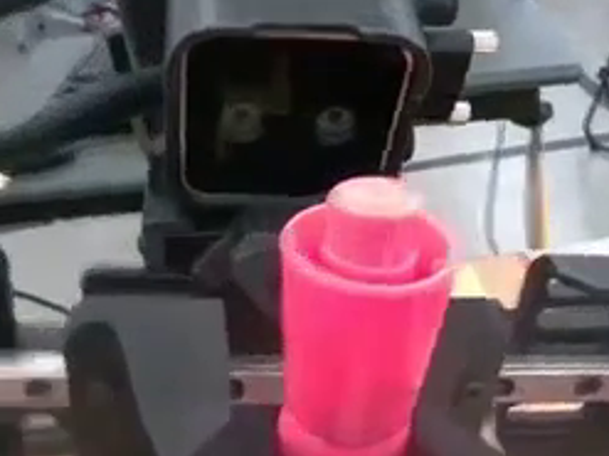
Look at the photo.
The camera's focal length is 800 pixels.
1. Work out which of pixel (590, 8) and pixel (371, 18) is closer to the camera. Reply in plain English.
Of pixel (590, 8) and pixel (371, 18), the shallower in depth is pixel (371, 18).
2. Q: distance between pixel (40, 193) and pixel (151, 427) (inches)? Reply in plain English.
The distance of pixel (40, 193) from pixel (151, 427) is about 33.0 inches.
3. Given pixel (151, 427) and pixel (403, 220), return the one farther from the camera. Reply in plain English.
Of pixel (151, 427) and pixel (403, 220), the more distant from the viewpoint is pixel (151, 427).
